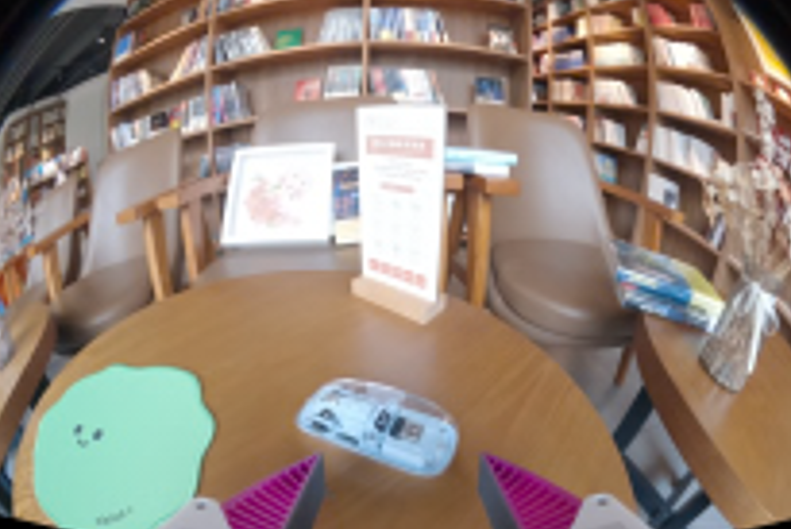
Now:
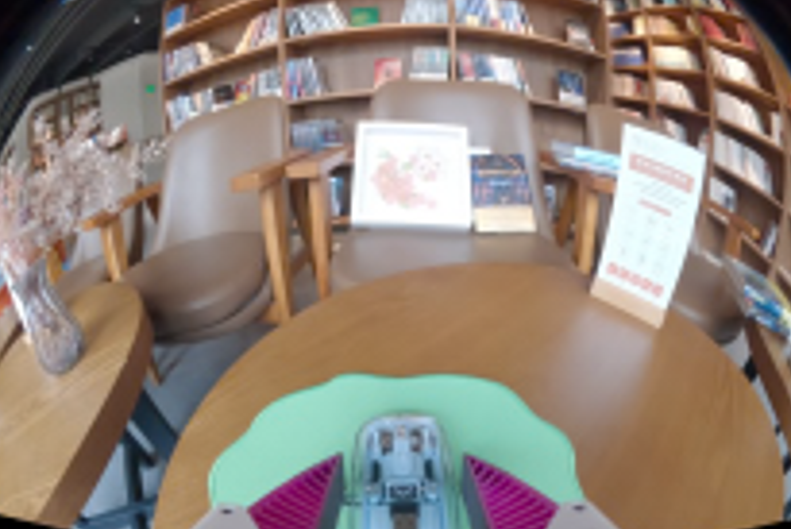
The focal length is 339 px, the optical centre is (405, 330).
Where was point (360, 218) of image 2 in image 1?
[231, 239]
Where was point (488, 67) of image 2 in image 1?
[399, 80]
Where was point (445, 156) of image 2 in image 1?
[311, 174]
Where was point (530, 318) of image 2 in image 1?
[264, 320]
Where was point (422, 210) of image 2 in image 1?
[286, 228]
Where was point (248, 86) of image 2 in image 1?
[180, 113]
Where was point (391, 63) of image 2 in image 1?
[310, 83]
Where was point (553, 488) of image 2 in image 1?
[180, 462]
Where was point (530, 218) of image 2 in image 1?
hidden
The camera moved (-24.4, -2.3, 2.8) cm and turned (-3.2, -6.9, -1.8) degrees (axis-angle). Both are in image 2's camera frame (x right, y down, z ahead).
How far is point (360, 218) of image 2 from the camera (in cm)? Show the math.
Same point in image 1: (231, 239)
Lens distortion: too large to triangulate
Depth ≈ 79.5 cm
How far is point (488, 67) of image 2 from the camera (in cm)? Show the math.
Same point in image 1: (399, 80)
Lens distortion: too large to triangulate
Depth ≈ 128.0 cm
